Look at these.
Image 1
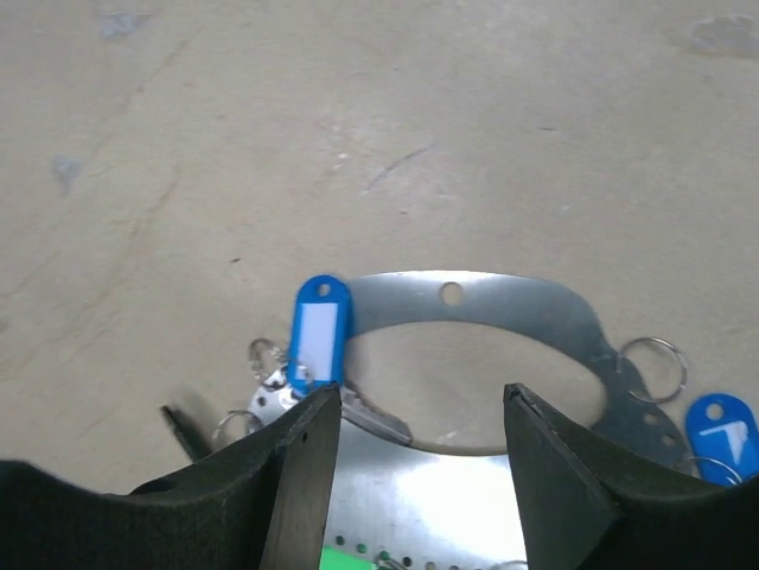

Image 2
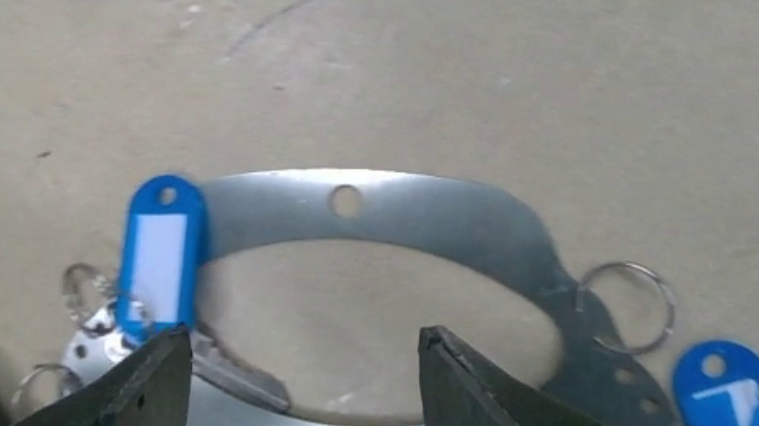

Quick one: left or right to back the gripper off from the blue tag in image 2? Left.
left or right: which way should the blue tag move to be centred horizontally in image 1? Left.
